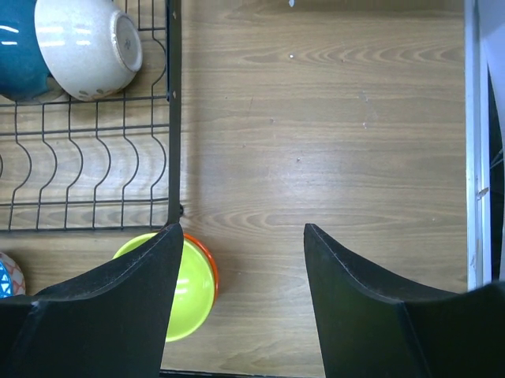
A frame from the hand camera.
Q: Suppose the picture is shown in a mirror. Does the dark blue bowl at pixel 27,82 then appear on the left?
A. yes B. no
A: B
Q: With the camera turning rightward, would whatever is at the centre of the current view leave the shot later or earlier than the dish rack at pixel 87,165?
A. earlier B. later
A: B
